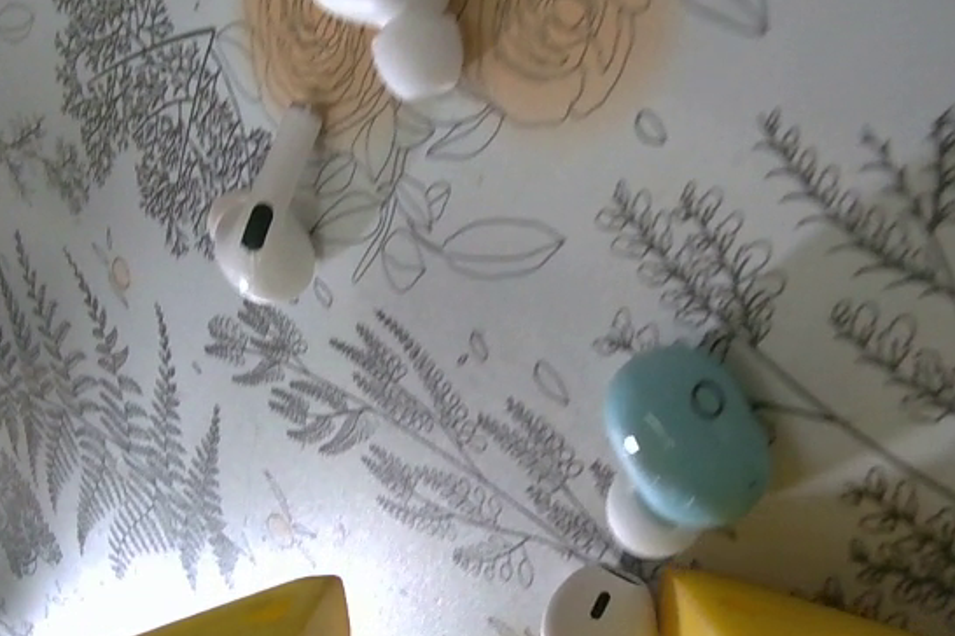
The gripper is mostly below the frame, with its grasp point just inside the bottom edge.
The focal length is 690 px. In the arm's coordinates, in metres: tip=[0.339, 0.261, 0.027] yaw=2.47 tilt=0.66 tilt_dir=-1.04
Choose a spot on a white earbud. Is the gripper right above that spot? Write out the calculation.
White earbud: pixel (600, 626)
Spot straight below the gripper: (557, 559)
Gap right in the image ~ 0.011 m
Gap up in the image ~ -0.003 m
Image right, in the arm's axes = (cos(yaw), sin(yaw)) = (cos(2.47), sin(2.47)) = (-0.783, 0.622)
Image up, in the arm's axes = (-sin(yaw), cos(yaw)) = (-0.622, -0.783)
Move = gap right * image right + gap up * image up = 0.011 * (-0.783, 0.622) + (-0.003) * (-0.622, -0.783) = (-0.007, 0.009) m
Goal = tip + move = (0.339, 0.261) + (-0.007, 0.009) = (0.332, 0.270) m
Length of the move = sqrt((-0.007)**2 + 0.009**2) = 0.011 m
Lined up (within 0.02 m)? 0.011 < 0.02, so yes
